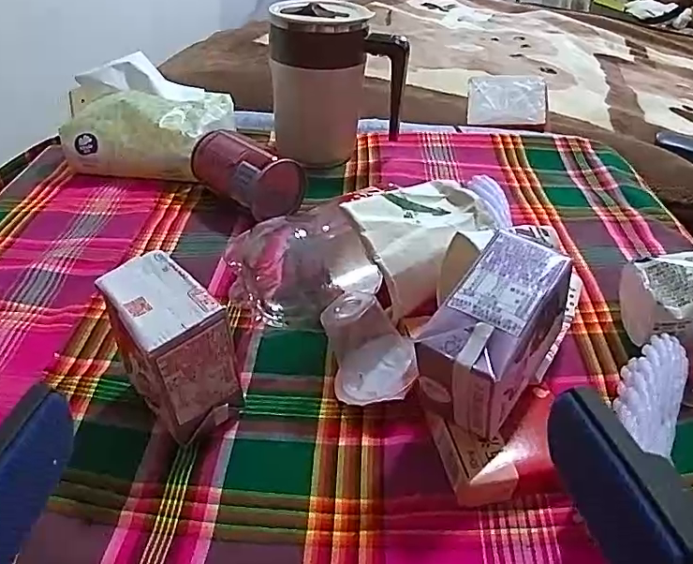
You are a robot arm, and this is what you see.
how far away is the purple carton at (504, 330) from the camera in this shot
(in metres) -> 0.209
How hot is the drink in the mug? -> The photo can't show that.
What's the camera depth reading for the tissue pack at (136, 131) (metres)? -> 0.439
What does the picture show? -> A table with a colourful plaid cloth holds a travel mug, a can, tissues, drink cartons and assorted packaging, with a brown and cream blanket behind it.
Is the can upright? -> No, it is lying on its side.
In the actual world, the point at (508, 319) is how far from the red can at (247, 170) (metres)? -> 0.238
